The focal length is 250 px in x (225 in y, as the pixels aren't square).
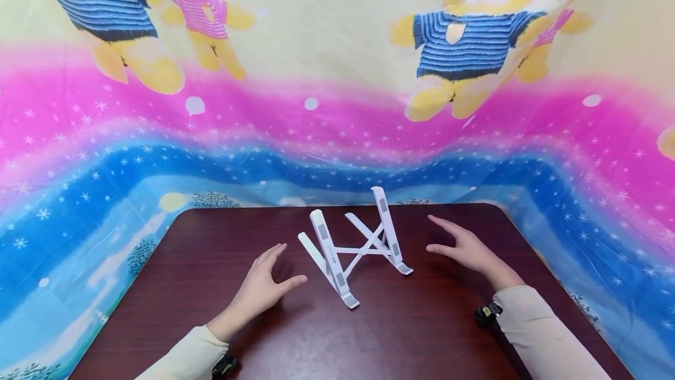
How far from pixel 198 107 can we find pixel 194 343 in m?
0.478

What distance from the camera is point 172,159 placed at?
0.632 meters

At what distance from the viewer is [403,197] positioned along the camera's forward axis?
0.769 meters

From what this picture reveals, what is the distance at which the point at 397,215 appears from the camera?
790mm

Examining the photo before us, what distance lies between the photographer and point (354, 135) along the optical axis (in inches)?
21.70

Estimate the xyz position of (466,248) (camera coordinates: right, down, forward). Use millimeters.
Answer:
(271, 133, 505)

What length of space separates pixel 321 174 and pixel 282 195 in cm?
17.1

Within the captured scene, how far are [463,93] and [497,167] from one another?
12.63 inches

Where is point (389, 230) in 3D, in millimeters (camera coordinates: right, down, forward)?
(131, 107, 584)

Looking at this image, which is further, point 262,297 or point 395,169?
point 395,169

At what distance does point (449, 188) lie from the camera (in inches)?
29.27

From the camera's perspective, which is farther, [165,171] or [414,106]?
[165,171]

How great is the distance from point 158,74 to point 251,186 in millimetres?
337

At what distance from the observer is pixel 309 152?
1.917 feet

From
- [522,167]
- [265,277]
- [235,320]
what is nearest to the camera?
[235,320]

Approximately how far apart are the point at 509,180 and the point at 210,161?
0.813m

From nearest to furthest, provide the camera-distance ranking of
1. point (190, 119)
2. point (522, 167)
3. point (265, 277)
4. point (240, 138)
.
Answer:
point (265, 277), point (190, 119), point (240, 138), point (522, 167)

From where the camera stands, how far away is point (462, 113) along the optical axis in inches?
19.74

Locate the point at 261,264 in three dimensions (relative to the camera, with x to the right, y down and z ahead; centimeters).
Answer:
(-14.0, 16.1, 48.3)

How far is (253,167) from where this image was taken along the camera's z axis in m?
0.660

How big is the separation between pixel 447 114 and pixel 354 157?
21.9cm

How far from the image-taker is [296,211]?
0.766 meters

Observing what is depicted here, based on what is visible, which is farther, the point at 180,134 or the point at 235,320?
the point at 180,134
